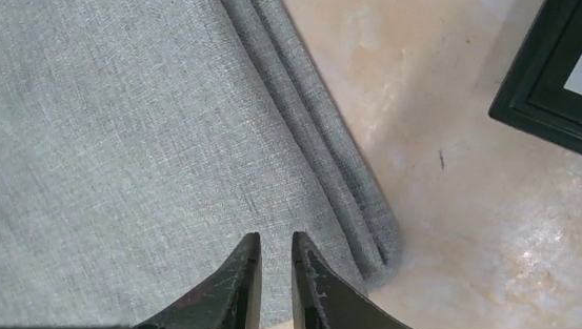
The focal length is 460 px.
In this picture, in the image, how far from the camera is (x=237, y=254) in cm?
12.0

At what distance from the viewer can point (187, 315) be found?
0.080m

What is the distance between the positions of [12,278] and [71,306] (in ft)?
0.145

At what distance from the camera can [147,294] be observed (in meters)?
0.224

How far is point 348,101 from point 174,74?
0.255ft

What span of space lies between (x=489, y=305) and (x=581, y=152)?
6.8 cm

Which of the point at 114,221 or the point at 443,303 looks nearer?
the point at 443,303

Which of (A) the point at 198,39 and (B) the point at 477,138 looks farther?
(A) the point at 198,39

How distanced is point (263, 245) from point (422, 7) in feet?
0.372

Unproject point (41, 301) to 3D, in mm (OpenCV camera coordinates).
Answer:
(-141, 78, 253)

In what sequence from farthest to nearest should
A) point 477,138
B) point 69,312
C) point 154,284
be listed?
point 69,312, point 154,284, point 477,138

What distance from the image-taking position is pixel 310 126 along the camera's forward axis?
7.11 inches

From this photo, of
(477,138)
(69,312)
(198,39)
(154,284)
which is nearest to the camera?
(477,138)

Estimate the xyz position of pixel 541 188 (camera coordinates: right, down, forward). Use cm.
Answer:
(8.7, 0.8, 15.7)

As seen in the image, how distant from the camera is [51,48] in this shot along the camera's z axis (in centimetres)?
21.8

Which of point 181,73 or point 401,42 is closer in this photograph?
point 401,42

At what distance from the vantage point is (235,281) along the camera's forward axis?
9.9cm

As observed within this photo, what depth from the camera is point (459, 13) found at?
15.6 cm

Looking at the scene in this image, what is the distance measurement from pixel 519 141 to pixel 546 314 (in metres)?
0.065

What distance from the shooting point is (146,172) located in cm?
21.2

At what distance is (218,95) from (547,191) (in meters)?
0.130

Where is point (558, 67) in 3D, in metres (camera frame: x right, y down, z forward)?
(0.077, -0.028, 0.131)

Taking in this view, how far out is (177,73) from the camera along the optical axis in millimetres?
197
